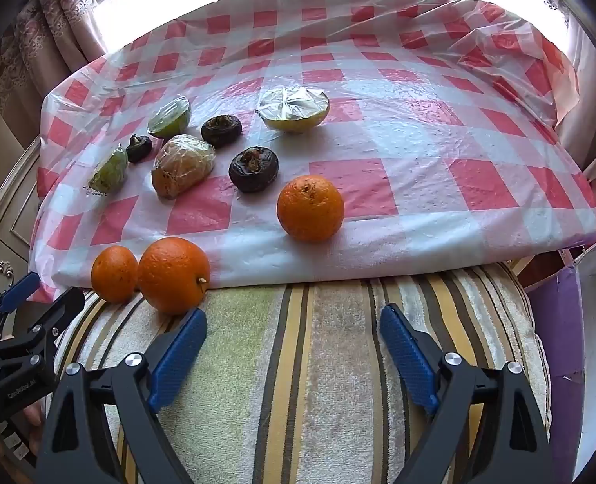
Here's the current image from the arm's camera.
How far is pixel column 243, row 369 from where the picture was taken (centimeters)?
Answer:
That's 8.9 centimeters.
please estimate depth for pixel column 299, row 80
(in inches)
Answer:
Close to 10.8 inches.
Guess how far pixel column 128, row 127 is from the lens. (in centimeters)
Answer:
Roughly 32.2 centimeters.
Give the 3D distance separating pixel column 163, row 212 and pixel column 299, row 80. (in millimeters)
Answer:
They're about 244 millimeters apart.
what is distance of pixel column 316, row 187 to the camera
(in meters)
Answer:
Roughly 0.124 meters from the viewpoint.
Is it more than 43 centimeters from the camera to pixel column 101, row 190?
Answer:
No
